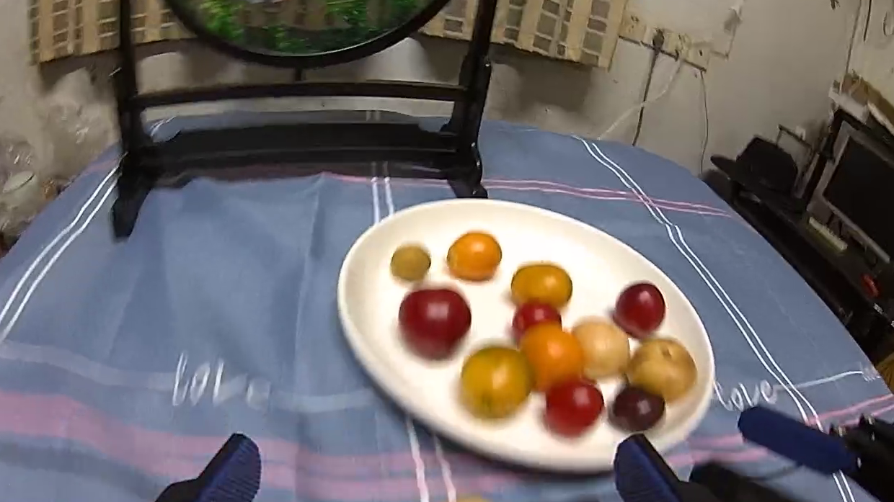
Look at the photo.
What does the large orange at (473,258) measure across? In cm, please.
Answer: Measured across, the large orange at (473,258) comes to 3.9 cm.
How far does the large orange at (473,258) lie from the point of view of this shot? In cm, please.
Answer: The large orange at (473,258) sits 31.4 cm from the camera.
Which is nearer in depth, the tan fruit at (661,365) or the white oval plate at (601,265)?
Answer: The nearer to the camera, of the tan fruit at (661,365) and the white oval plate at (601,265), is the tan fruit.
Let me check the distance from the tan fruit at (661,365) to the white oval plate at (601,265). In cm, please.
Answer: The direct distance between the tan fruit at (661,365) and the white oval plate at (601,265) works out to 13.4 cm.
